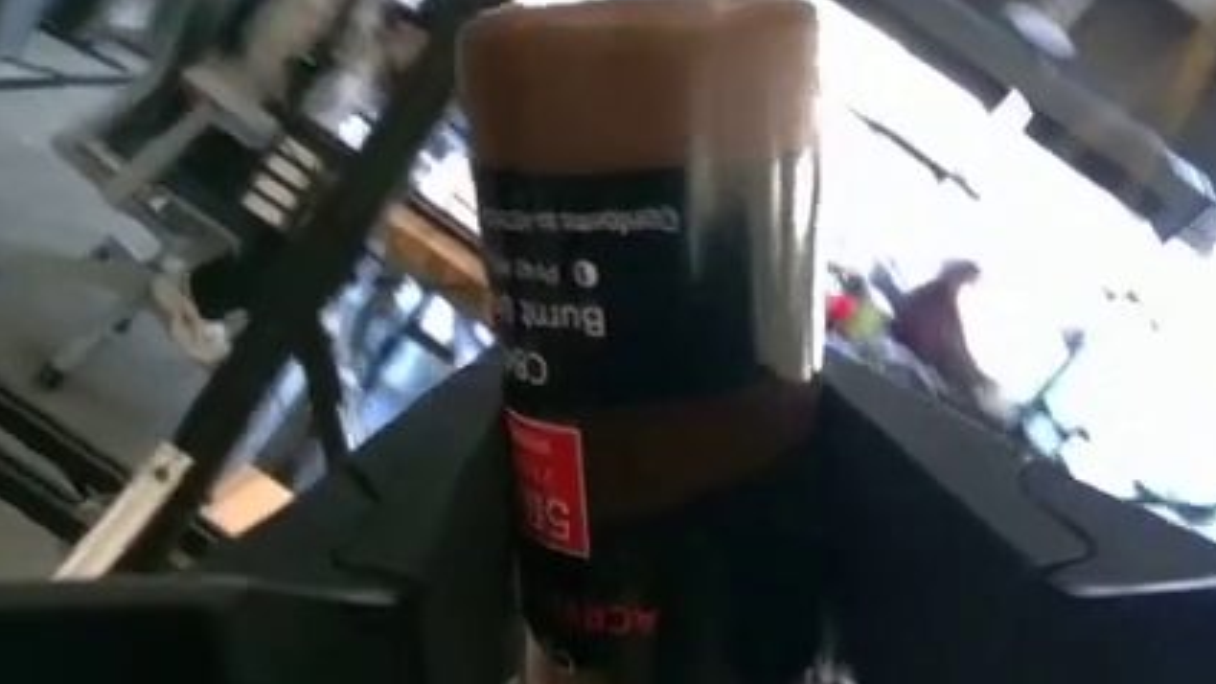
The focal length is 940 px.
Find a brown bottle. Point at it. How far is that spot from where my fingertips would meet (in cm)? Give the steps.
Where the fingertips would meet: at (677, 388), depth ≈ 10.9 cm
Brown bottle: at (639, 96), depth ≈ 7.6 cm
Forward = object depth - fingertip depth = 7.6 - 10.9 = -3.3 cm
Right of the fingertips ≈ -0.6 cm
Down from the fingertips ≈ -2.9 cm
Distance = √(forward² + right² + down²) = √((-3.3)² + (-0.6)² + (-2.9)²) = 4.4 cm
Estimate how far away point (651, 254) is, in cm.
7.8
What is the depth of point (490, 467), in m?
0.078
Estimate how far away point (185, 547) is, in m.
0.679
